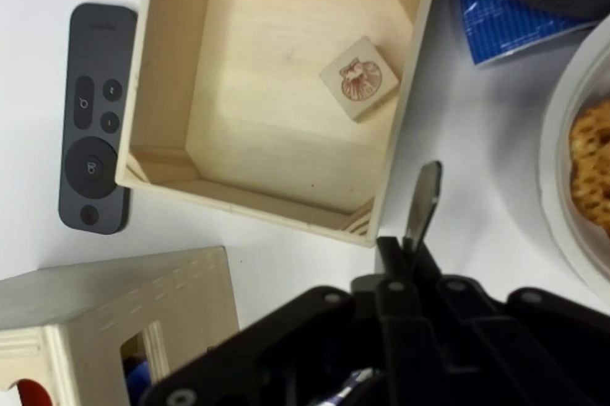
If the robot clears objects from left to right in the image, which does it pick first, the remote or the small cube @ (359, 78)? the remote
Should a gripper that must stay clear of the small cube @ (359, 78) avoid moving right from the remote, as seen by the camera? yes
